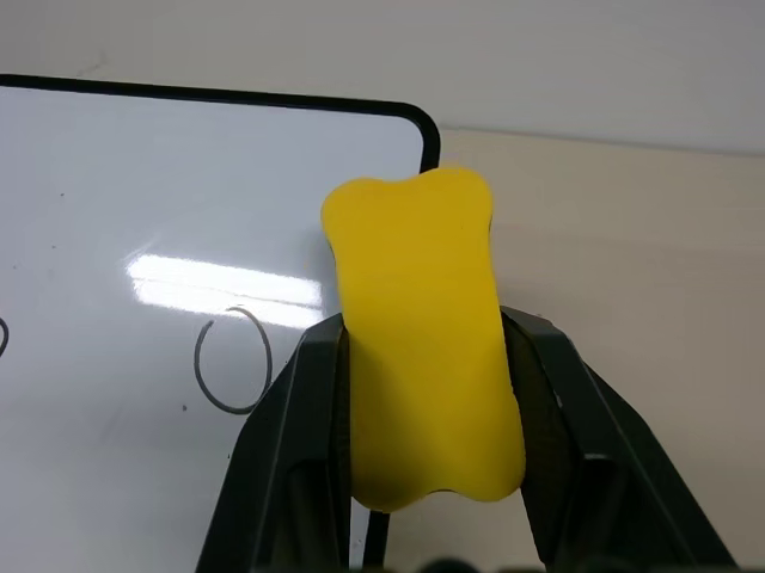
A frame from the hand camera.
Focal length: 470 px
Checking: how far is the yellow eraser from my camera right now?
3.3 inches

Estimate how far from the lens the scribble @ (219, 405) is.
5.2 inches

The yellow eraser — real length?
2.4 inches

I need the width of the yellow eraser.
1.1 inches

